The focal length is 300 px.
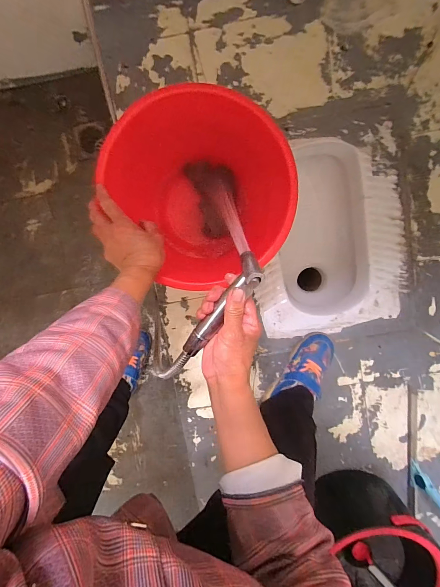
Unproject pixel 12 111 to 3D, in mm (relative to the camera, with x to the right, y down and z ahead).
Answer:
(-612, -538, 874)

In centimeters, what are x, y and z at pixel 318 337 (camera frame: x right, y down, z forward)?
(24.8, 11.1, 74.3)

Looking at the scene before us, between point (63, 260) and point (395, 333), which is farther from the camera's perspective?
point (63, 260)

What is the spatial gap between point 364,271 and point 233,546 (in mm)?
664

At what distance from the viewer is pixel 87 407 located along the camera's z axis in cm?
24.6

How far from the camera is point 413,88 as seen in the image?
66.6 centimetres

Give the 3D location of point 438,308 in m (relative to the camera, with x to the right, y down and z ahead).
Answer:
(0.543, 0.038, 0.734)

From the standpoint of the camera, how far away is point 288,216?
0.461 metres

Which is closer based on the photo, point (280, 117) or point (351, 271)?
point (280, 117)

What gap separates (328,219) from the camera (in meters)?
0.808

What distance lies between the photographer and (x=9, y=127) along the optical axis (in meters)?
0.886

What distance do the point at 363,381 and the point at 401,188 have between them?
490 mm

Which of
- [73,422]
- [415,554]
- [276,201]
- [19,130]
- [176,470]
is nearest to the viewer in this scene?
[73,422]

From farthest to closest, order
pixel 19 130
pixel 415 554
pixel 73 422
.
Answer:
pixel 19 130 > pixel 415 554 > pixel 73 422

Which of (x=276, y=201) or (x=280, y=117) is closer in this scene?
(x=276, y=201)

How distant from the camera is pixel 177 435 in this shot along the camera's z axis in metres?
1.018

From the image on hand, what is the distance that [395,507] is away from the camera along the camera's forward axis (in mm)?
739

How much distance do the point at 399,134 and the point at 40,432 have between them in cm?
85.3

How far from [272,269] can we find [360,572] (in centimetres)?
77.2

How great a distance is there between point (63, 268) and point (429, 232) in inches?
41.00

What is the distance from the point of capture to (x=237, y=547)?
0.297 metres

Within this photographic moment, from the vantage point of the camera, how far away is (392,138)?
2.236 feet

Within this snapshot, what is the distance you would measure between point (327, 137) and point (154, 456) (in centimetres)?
109.6
